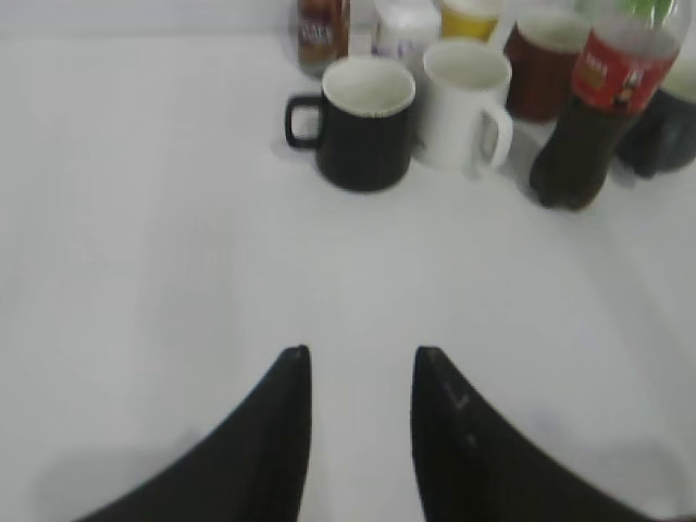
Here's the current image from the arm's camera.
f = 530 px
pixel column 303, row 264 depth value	42.7 cm
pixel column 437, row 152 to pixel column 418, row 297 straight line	15.6 cm
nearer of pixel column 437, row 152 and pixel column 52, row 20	Pixel column 437, row 152
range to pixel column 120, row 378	35.7 cm
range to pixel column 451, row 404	9.1 cm
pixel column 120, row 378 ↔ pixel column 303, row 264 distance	15.3 cm
